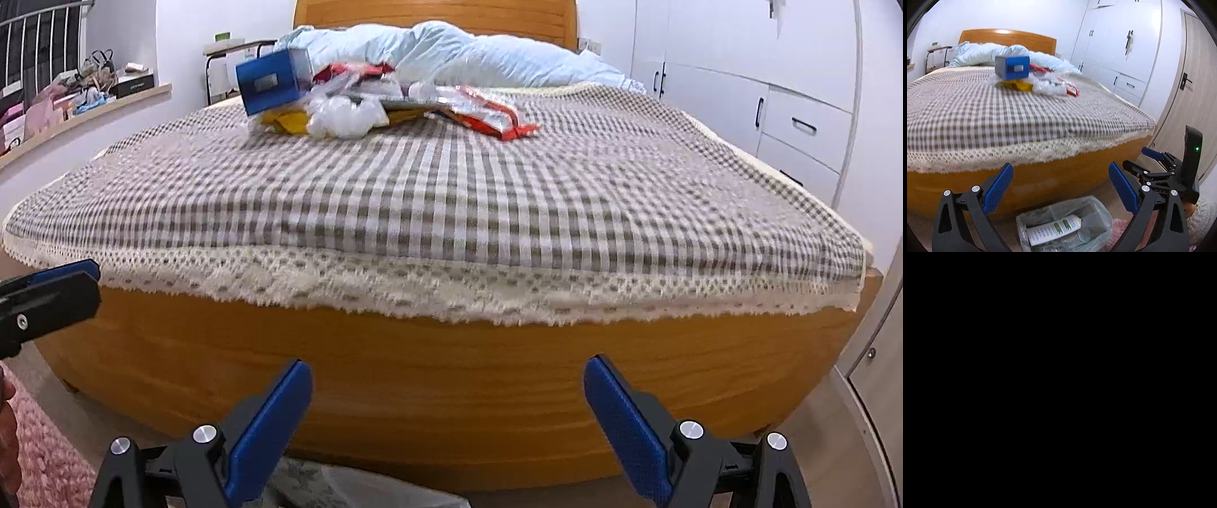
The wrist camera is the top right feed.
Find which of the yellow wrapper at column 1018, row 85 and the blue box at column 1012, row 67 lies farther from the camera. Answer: the yellow wrapper
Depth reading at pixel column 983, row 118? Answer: 6.0 inches
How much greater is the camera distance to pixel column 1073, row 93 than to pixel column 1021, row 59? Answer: 7.5 inches
